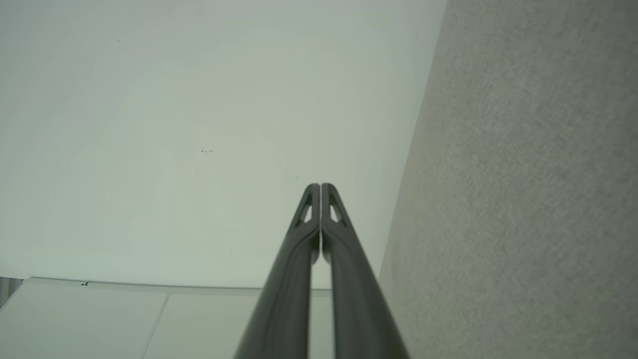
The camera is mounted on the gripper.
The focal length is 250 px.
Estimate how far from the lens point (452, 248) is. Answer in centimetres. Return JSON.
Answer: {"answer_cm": 26.0}
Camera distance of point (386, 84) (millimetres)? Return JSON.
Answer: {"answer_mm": 572}
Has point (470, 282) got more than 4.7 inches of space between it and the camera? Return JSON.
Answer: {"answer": true}
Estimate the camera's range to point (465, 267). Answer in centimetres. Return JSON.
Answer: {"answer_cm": 23.4}
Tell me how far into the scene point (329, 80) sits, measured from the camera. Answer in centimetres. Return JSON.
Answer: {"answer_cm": 57.7}
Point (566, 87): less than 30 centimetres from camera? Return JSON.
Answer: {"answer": true}
